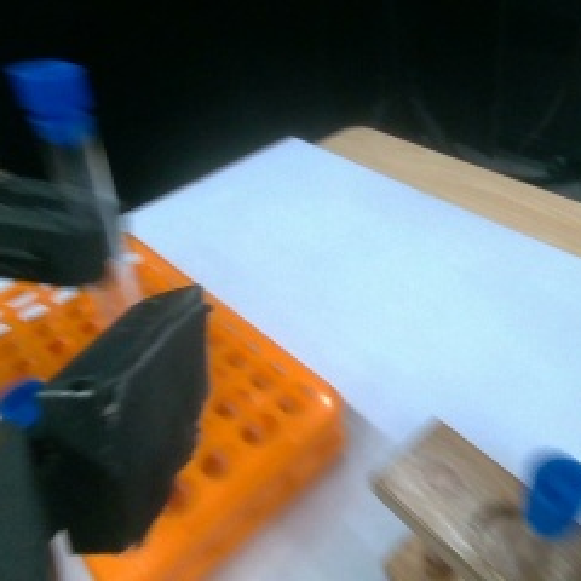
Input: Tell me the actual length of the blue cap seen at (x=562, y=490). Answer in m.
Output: It comes to about 0.021 m.
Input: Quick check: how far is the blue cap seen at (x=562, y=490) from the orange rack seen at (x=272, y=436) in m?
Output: Straight line: 0.144 m.
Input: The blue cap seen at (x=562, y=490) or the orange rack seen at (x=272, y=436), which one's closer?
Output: Looks like the blue cap.
